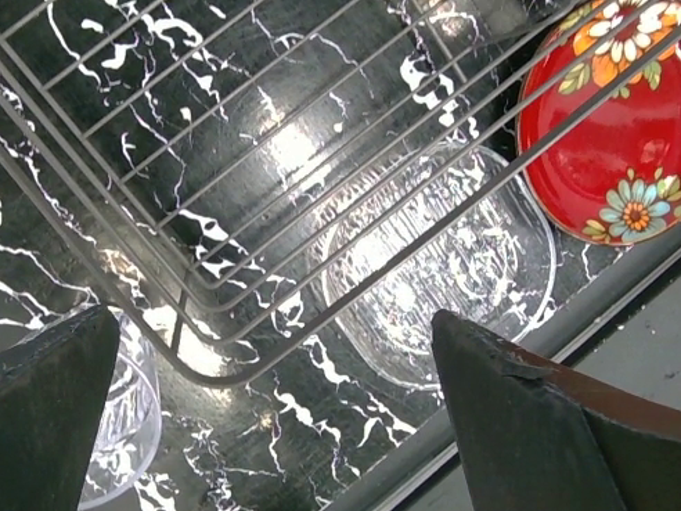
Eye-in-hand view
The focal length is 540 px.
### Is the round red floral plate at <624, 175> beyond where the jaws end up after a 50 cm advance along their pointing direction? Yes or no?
No.

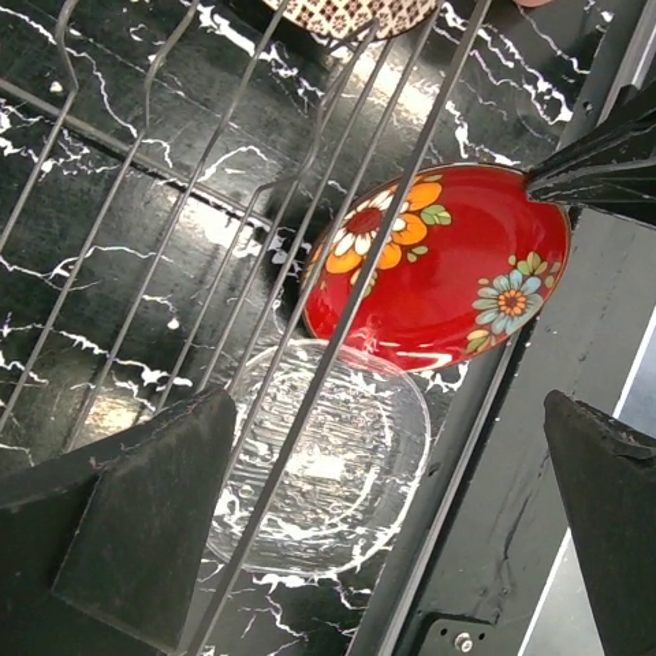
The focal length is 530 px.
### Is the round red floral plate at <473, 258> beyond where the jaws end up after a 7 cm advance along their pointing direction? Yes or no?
Yes.

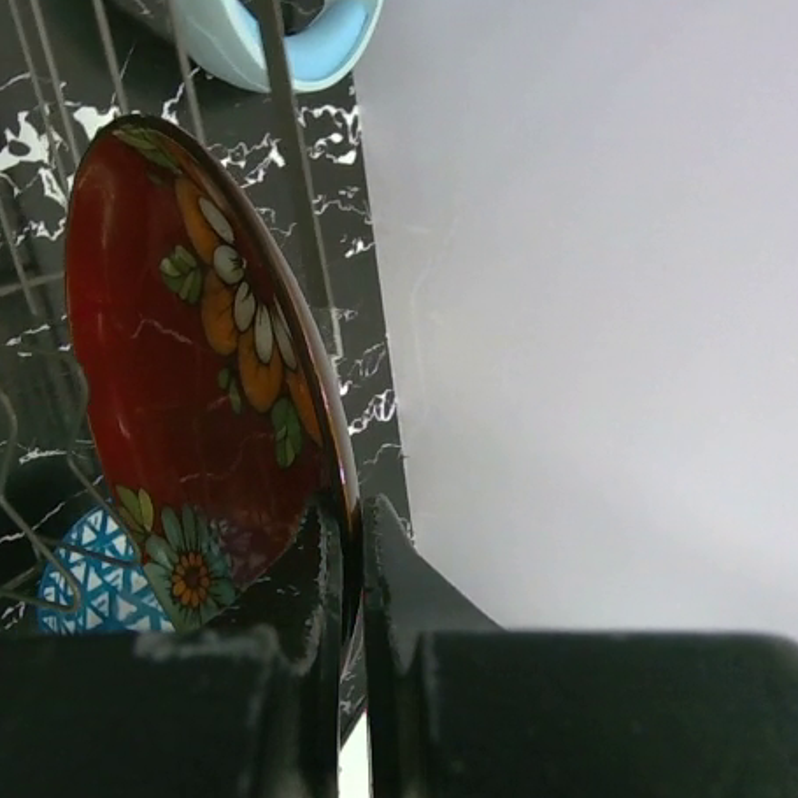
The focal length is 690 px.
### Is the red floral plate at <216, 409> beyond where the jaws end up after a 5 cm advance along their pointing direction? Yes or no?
No.

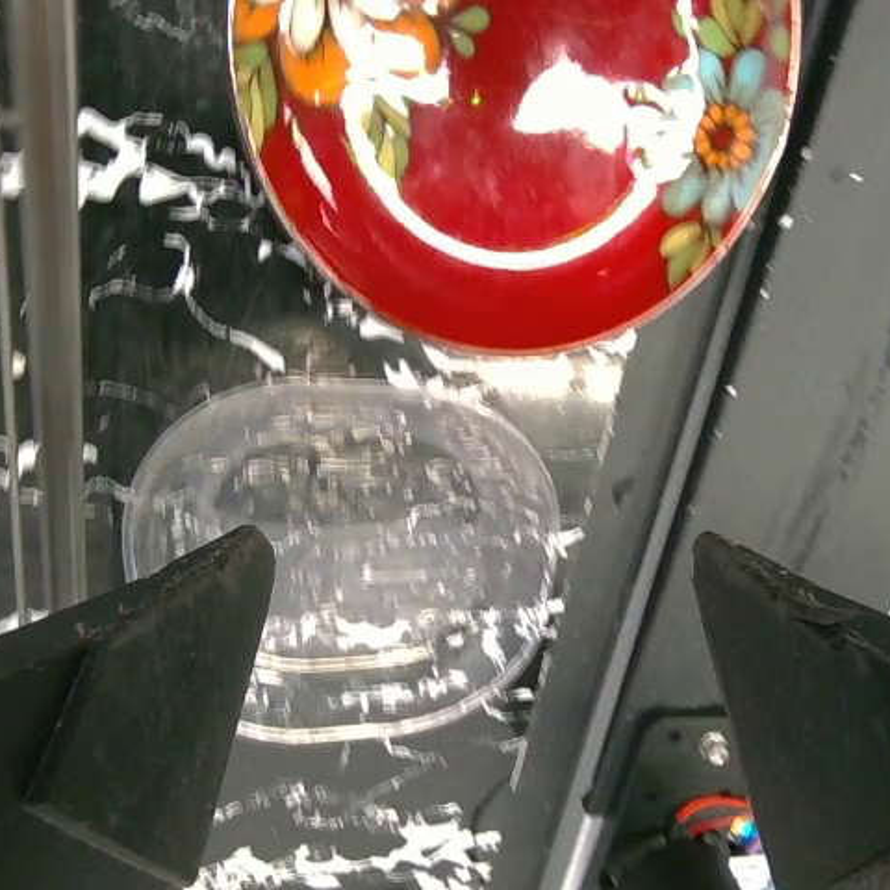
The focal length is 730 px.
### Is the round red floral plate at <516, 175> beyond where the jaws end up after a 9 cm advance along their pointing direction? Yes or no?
Yes.

